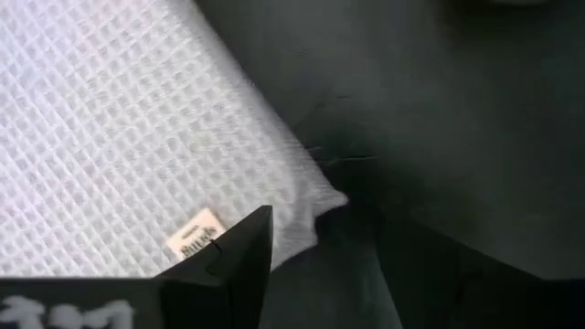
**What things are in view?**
Pale textured cloth, small tag, dark surface, gripper fingers

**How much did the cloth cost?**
The photo can't tell me what the cloth cost.

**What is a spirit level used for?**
Checking whether a surface is level

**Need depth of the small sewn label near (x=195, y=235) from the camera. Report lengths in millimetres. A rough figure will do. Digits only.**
135

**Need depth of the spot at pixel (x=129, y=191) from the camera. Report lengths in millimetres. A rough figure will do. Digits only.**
138

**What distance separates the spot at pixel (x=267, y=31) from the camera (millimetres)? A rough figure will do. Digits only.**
129

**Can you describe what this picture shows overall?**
A pale, waffle-textured cloth lies on a dark surface, with one of its corners pointing toward the middle of the view. A small light tag with dark markings is near its edge. Dark gripper fingers reach in from the bottom, and there are blurry white marks in the lower left corner.

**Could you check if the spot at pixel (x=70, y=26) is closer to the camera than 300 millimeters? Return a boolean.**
true

